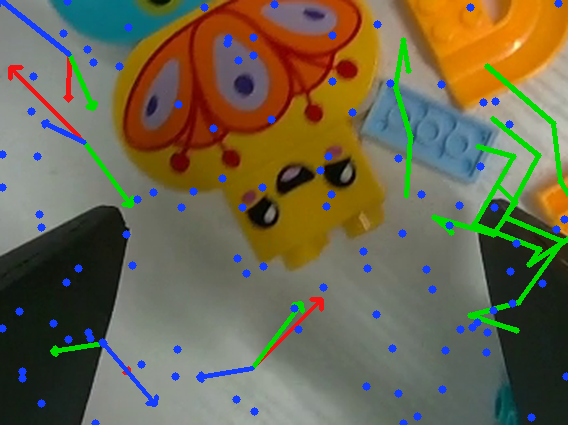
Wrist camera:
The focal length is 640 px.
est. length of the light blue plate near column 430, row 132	32 millimetres
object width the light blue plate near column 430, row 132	16 millimetres
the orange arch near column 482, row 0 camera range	161 millimetres
